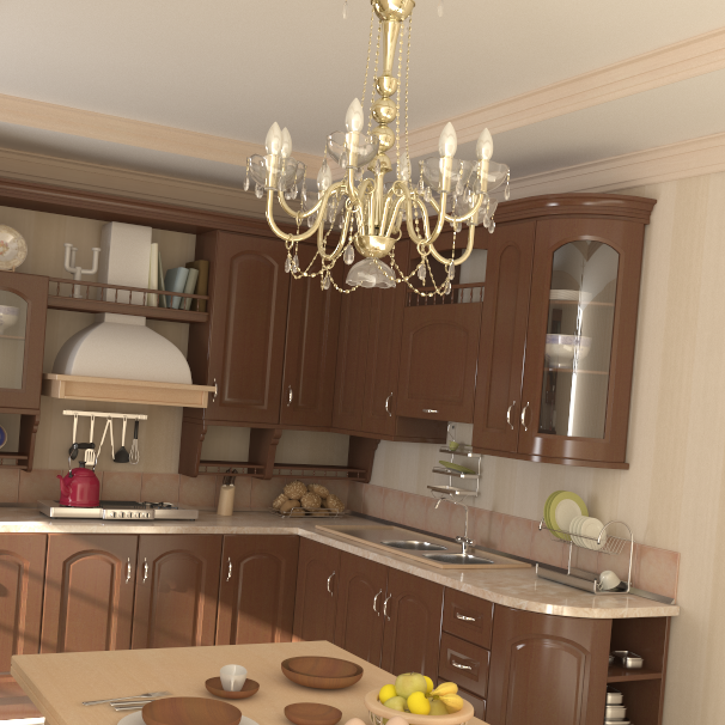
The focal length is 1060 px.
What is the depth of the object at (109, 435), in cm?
520.3
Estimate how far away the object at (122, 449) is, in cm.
525.4
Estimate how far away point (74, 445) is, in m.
5.119
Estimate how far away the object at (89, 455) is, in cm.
516.8
